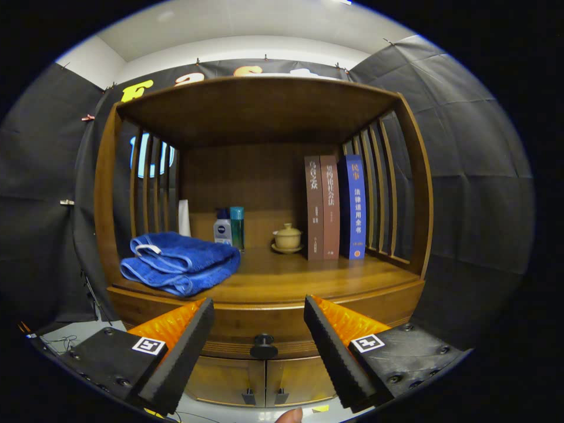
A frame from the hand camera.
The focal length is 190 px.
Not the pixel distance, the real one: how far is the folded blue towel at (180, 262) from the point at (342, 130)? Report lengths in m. ~0.518m
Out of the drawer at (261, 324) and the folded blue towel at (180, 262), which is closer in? The drawer is closest.
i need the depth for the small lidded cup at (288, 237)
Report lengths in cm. The small lidded cup at (288, 237) sits about 48.5cm away.
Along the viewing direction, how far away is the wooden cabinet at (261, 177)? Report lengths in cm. I'd estimate 57.9cm.
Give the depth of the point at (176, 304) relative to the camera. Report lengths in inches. Depth: 8.0in.
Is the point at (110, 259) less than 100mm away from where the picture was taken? No.
